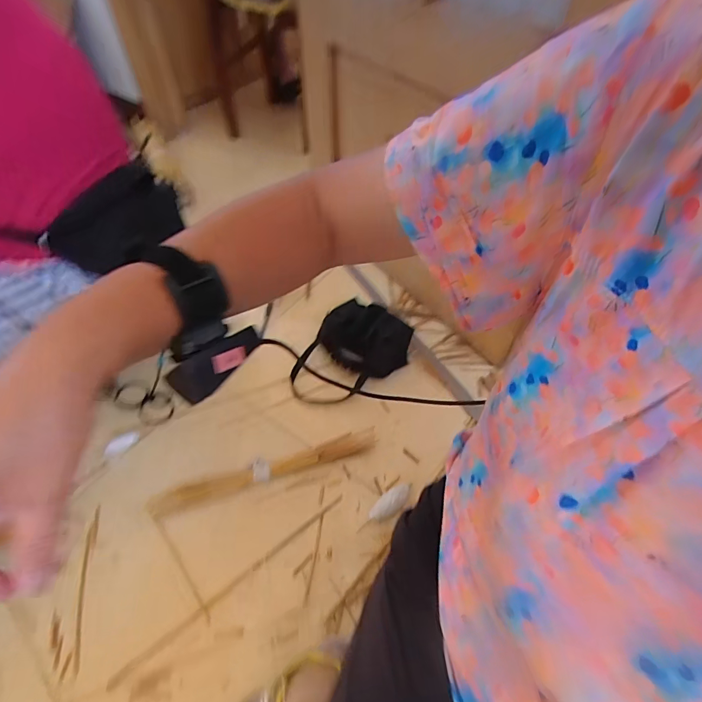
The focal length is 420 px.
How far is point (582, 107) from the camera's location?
192 mm

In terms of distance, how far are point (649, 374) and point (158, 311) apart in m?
0.26

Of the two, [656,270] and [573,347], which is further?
[573,347]

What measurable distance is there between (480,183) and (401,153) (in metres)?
0.06

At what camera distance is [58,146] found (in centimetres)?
56.0

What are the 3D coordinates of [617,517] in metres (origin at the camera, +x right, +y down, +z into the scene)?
(0.130, 0.081, 0.204)

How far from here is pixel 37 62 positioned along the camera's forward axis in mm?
477

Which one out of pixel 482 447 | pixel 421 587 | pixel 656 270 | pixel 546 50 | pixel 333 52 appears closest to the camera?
pixel 656 270

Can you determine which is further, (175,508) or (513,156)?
(175,508)

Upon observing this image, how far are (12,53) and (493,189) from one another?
0.56m

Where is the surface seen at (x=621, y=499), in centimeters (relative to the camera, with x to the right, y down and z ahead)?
(13.0, 7.1, 20.1)

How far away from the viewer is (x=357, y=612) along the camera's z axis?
2.106ft

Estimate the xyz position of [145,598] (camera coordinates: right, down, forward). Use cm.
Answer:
(-32.9, 39.7, 67.1)

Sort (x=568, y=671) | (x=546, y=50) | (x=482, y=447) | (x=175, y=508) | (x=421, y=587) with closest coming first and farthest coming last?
1. (x=546, y=50)
2. (x=568, y=671)
3. (x=482, y=447)
4. (x=421, y=587)
5. (x=175, y=508)

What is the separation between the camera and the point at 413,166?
25.8cm

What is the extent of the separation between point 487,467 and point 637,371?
147mm

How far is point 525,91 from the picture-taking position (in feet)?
0.70

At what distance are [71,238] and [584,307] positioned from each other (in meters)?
0.67

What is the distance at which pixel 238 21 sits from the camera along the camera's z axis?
1526 millimetres

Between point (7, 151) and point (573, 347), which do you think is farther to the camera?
point (7, 151)

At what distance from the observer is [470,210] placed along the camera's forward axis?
24.5 cm

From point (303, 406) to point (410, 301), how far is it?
1.243ft

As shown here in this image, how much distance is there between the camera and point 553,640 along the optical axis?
0.24m
